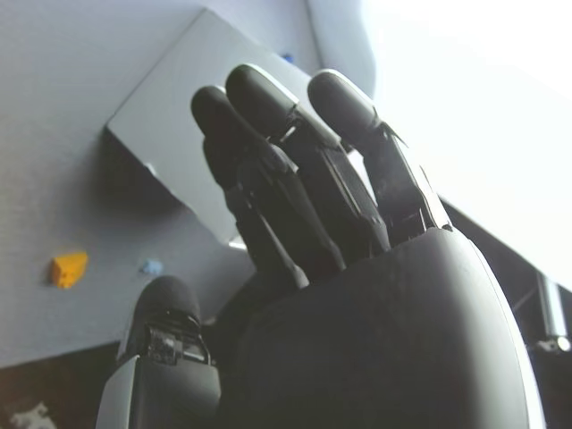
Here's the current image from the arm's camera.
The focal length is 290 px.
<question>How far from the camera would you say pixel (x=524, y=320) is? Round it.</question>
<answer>About 49 centimeters.</answer>
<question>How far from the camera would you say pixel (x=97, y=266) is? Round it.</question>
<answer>About 38 centimeters.</answer>
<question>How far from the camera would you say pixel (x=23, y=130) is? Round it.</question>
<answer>About 22 centimeters.</answer>
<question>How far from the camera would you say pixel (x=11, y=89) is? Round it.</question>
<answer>About 20 centimeters.</answer>
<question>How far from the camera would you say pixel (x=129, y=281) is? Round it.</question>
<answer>About 46 centimeters.</answer>
